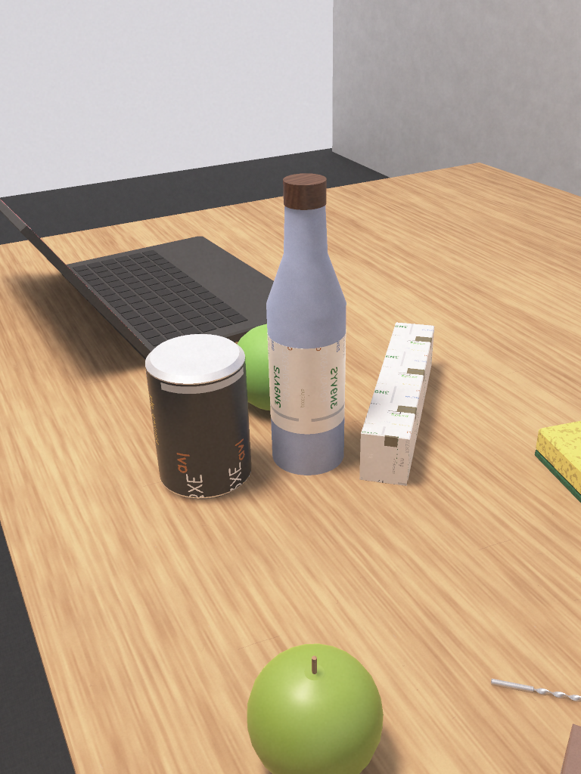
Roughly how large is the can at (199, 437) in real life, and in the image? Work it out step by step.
True size ~ 12.6 cm
Edge pixels: (193, 334), (203, 498)
Size in pixels = sqrt((203 - 193)**2 + (498 - 334)**2) = 164 px
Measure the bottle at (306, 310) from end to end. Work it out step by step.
True size ~ 23.5 cm
Edge pixels: (306, 173), (306, 475)
Size in pixels = 475 - 173 = 302 px
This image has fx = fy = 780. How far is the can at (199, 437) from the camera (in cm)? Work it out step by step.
Depth = focal length * true size / size in pixels = 780 * 12.6 / 164 = 59.9 cm
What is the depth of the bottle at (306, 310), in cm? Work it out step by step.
Depth = focal length * true size / size in pixels = 780 * 23.5 / 302 = 60.7 cm
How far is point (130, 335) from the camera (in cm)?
76.2
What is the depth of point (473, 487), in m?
0.610
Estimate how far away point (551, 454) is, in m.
0.619
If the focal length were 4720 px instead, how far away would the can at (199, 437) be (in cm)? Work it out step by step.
Depth = focal length * true size / size in pixels = 4720 * 12.6 / 164 = 362.6 cm
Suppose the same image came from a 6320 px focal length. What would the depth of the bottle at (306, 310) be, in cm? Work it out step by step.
Depth = focal length * true size / size in pixels = 6320 * 23.5 / 302 = 491.8 cm
